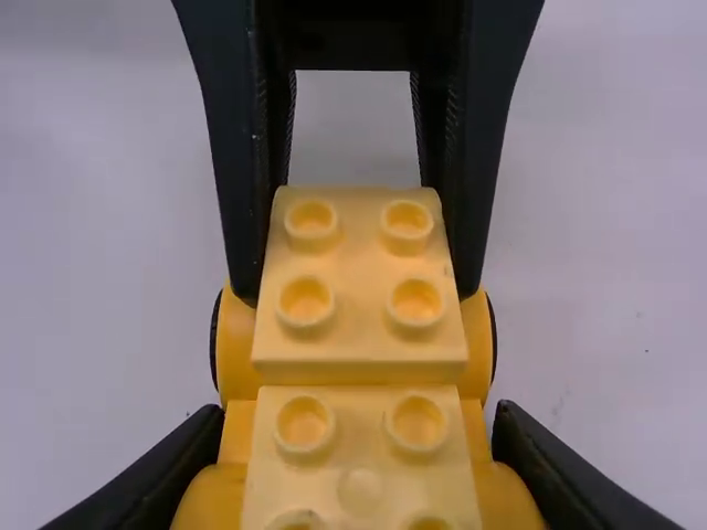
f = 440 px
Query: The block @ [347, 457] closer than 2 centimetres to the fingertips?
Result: No
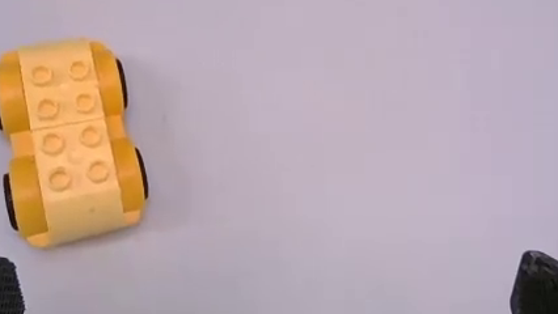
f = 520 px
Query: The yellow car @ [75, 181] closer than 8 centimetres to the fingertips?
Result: No
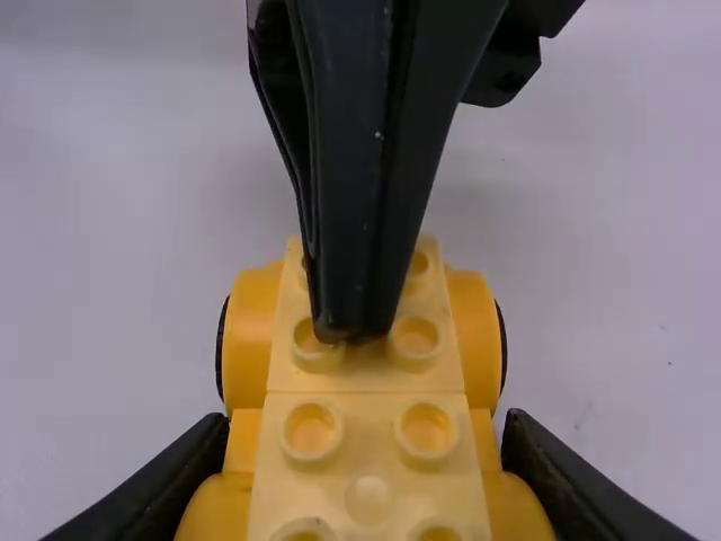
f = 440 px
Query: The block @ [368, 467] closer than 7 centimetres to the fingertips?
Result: Yes
